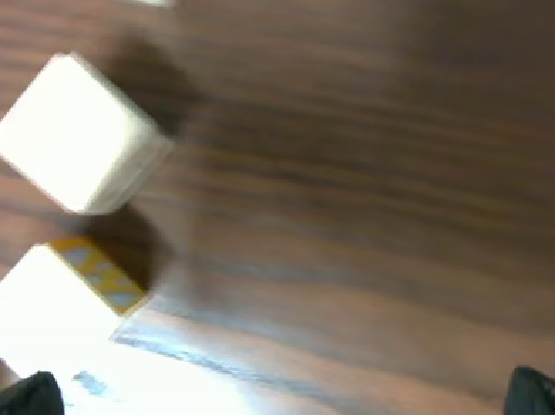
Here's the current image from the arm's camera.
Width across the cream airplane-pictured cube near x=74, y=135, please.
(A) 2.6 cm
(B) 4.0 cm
B
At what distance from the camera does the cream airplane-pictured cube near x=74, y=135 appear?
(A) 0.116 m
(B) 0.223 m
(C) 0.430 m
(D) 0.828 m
A
